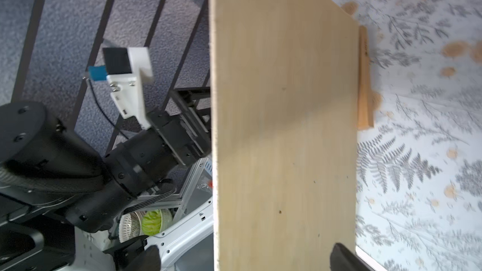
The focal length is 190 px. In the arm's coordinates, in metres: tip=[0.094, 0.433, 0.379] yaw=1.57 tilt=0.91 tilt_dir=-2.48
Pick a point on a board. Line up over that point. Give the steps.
Board: pixel (285, 56)
Where the gripper would land: (357, 208)
Error right in the picture: about -0.024 m
Error up in the picture: about 0.177 m
Picture right, in the arm's axes = (cos(yaw), sin(yaw)) = (cos(1.57), sin(1.57)) = (0.001, 1.000)
Picture up, in the arm's axes = (-sin(yaw), cos(yaw)) = (-1.000, 0.001)
Move = error right * picture right + error up * picture up = -0.024 * (0.001, 1.000) + 0.177 * (-1.000, 0.001) = (-0.177, -0.024) m
Target = tip + move = (0.094, 0.433) + (-0.177, -0.024) = (-0.083, 0.409) m
Length of the move = sqrt((-0.177)^2 + (-0.024)^2) = 0.179 m
Lined up to begin with (within 0.02 m)? 0.179 >= 0.02, so no
